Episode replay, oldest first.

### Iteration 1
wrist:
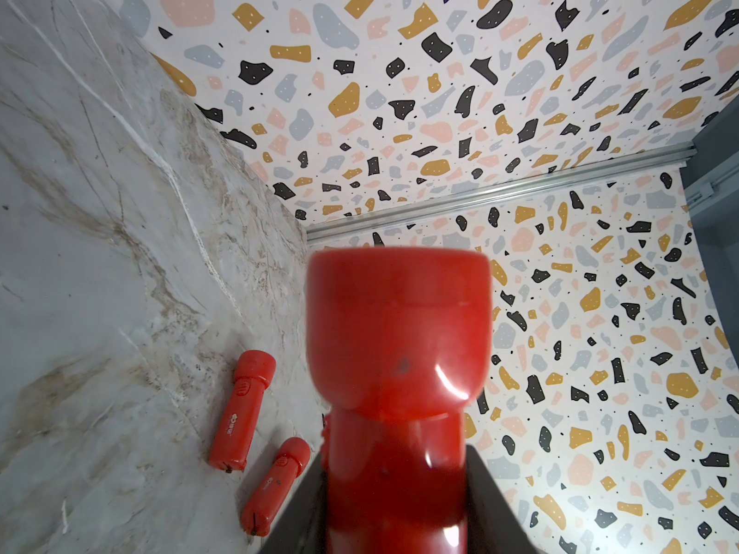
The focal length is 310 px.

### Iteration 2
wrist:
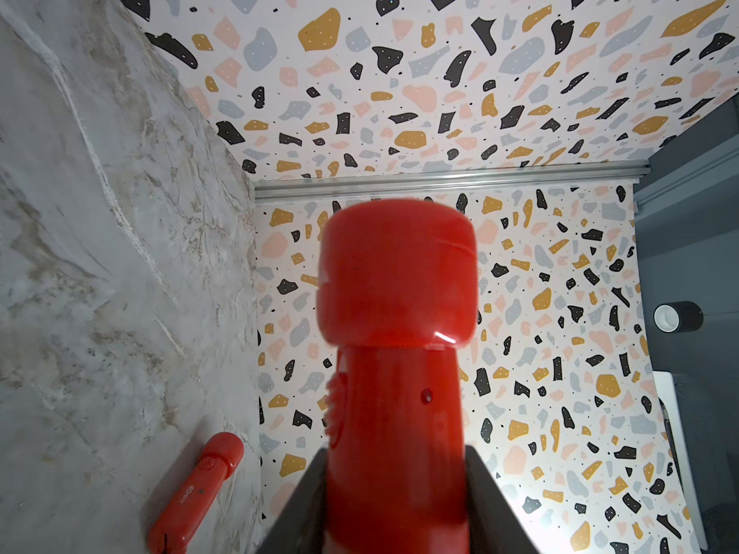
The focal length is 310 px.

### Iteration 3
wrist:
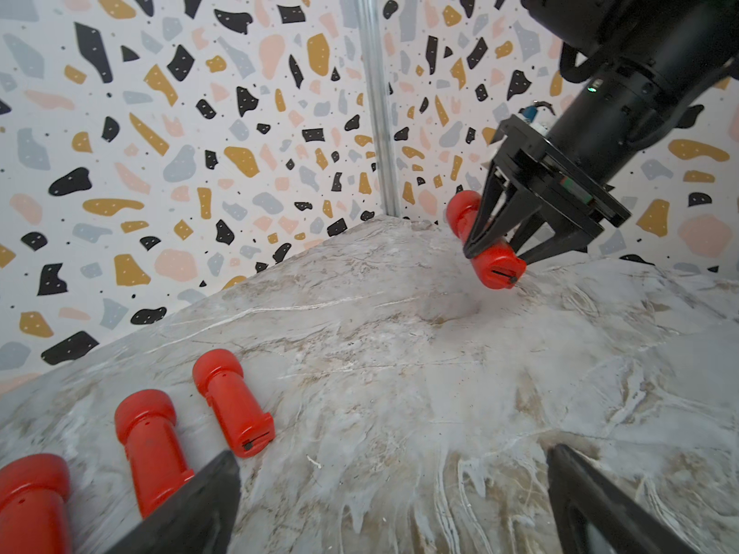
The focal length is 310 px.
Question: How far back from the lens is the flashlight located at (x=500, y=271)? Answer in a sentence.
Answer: The depth of the flashlight located at (x=500, y=271) is 25.5 cm.

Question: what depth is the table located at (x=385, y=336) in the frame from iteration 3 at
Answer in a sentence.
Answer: The camera is separated from the table located at (x=385, y=336) in the frame from iteration 3 by 39.0 cm.

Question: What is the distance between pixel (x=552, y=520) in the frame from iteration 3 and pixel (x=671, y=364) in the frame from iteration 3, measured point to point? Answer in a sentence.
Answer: The Euclidean distance from pixel (x=552, y=520) in the frame from iteration 3 to pixel (x=671, y=364) in the frame from iteration 3 measures 20.5 cm.

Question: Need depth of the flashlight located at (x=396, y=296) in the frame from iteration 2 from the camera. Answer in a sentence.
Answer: Looking through the camera, the flashlight located at (x=396, y=296) in the frame from iteration 2 is about 7.4 cm away.

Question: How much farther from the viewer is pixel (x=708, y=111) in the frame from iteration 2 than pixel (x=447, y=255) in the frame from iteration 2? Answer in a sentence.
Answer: Behind pixel (x=447, y=255) in the frame from iteration 2, at a greater camera distance, sits pixel (x=708, y=111) in the frame from iteration 2, by 53.0 cm.

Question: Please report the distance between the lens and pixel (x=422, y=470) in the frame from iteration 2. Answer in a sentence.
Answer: As far as I can tell, pixel (x=422, y=470) in the frame from iteration 2 is 7.0 cm from the camera.

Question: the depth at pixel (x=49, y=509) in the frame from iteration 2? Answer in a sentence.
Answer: From where the picture was taken, pixel (x=49, y=509) in the frame from iteration 2 is about 20.9 cm away.

